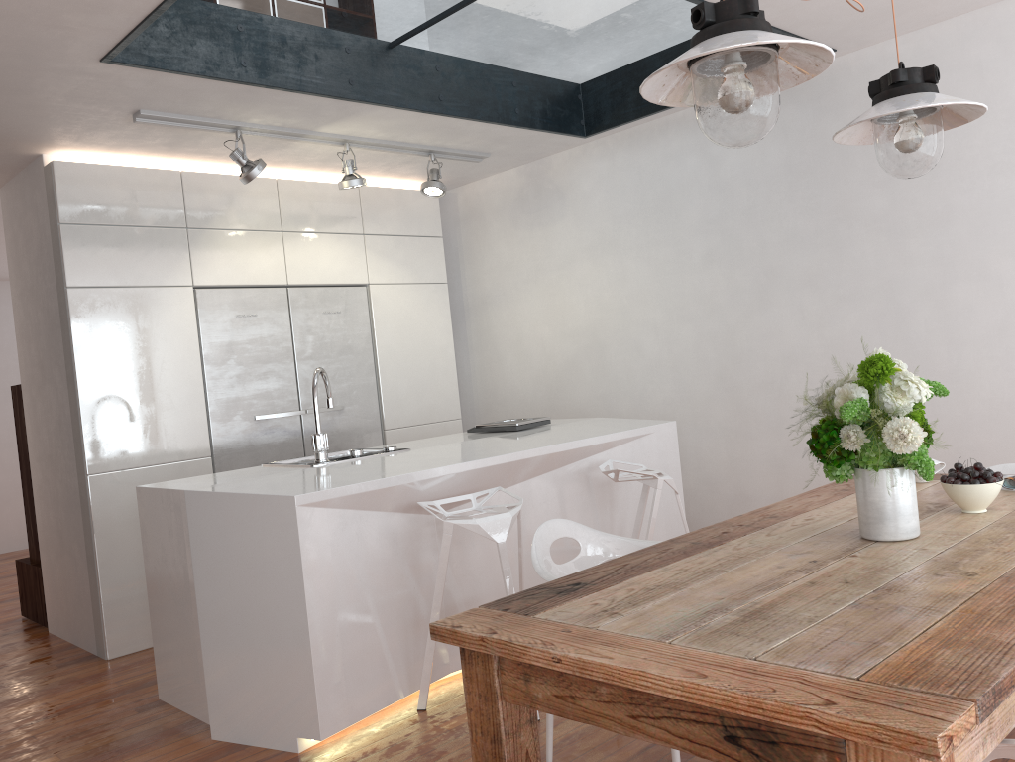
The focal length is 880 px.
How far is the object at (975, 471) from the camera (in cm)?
224.0
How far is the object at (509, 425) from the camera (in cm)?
451.9
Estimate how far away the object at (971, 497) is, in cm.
224.0
